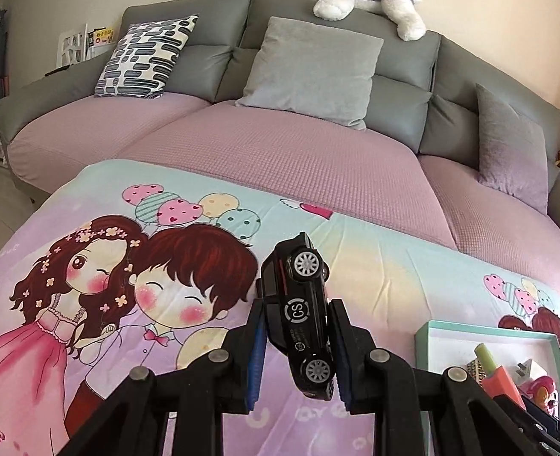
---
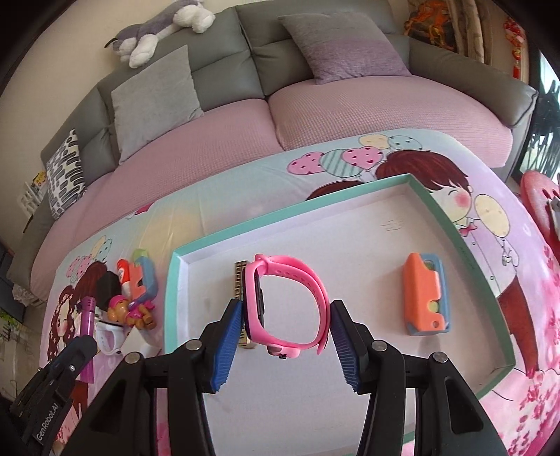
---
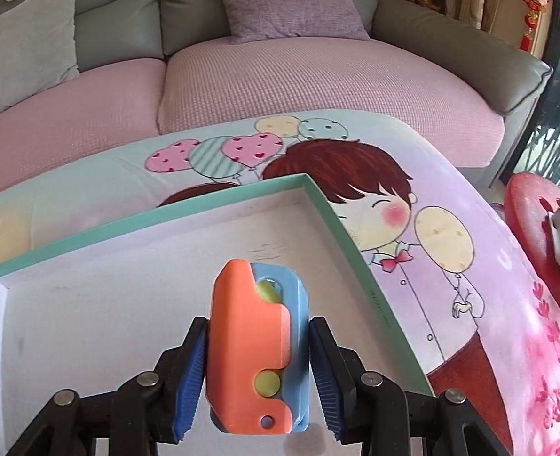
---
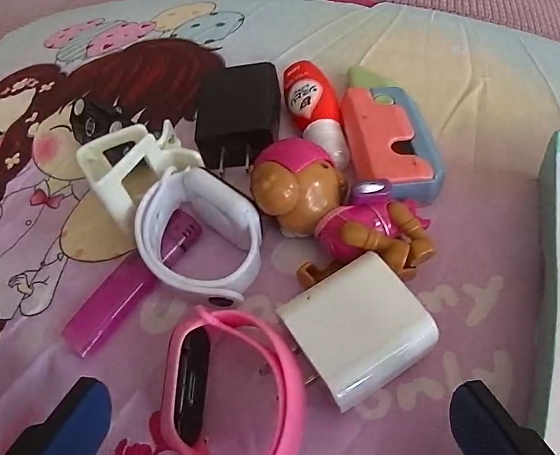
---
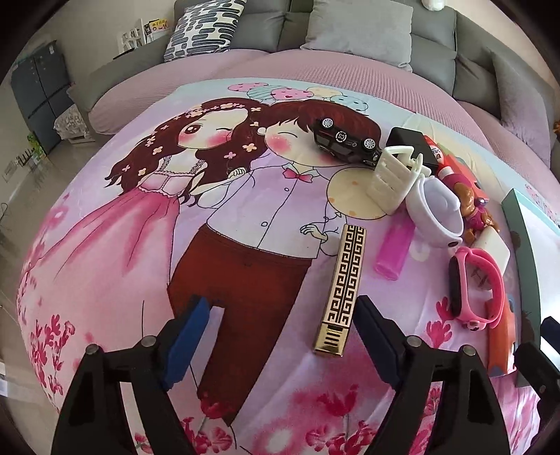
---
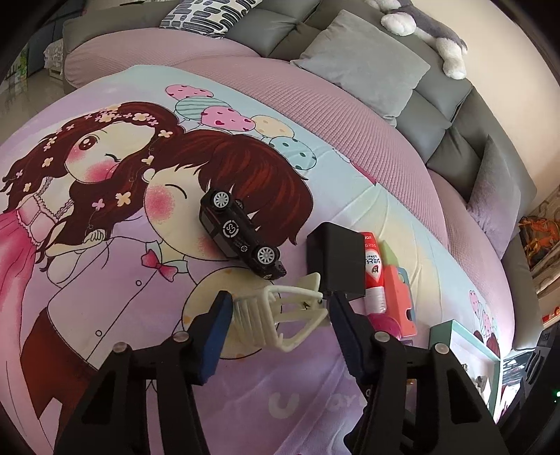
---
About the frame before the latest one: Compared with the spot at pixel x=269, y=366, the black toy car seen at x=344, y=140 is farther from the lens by 6.5 centimetres.
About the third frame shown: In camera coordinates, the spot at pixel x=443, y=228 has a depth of 22.3 centimetres.
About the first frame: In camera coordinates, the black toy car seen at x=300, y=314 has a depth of 9.9 centimetres.
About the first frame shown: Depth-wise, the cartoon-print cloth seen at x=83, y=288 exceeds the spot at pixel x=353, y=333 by 14.4 centimetres.
